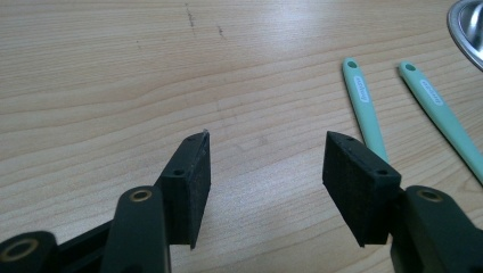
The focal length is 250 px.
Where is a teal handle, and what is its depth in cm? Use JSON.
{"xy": [435, 106], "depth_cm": 17.8}
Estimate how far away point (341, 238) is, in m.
0.13
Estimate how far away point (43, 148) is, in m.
0.14
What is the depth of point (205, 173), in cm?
9.3
